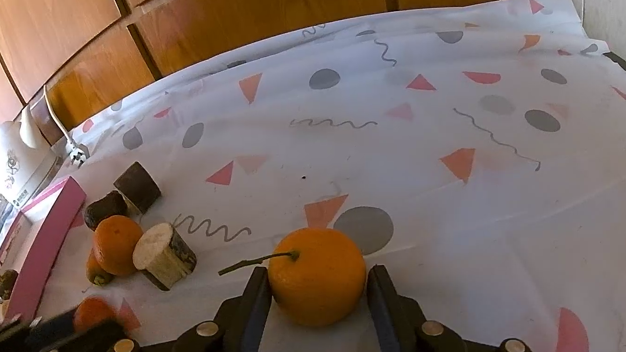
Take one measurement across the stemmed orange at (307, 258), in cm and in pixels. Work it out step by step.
True size: about 3.6 cm
Endpoints: (278, 304), (328, 228)
Apparent size = sqrt((328 - 278)^2 + (304 - 228)^2) = 91 px
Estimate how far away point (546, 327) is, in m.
0.080
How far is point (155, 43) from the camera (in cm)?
34.8
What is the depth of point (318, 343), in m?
0.106
